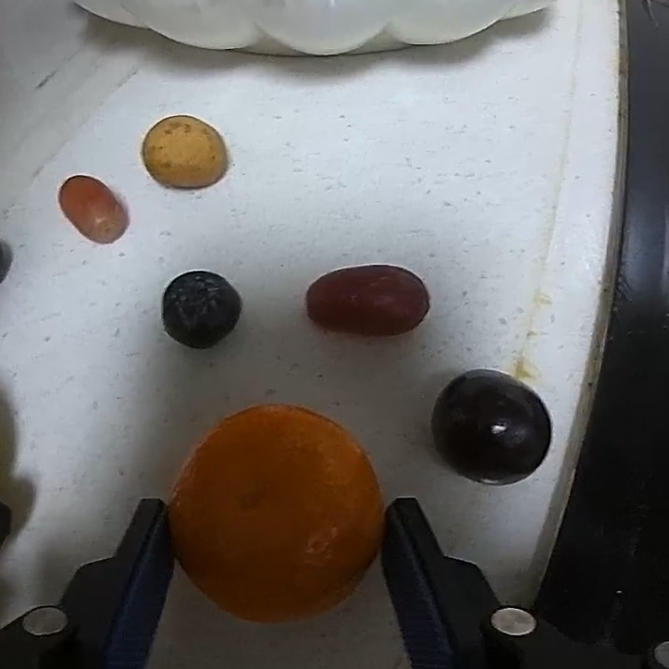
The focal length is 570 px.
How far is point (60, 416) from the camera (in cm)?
15.4
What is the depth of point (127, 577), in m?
0.09
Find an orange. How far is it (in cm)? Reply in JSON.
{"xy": [277, 501], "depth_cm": 10.0}
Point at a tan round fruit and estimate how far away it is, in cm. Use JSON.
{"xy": [184, 150], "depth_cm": 17.0}
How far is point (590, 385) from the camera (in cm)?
13.9
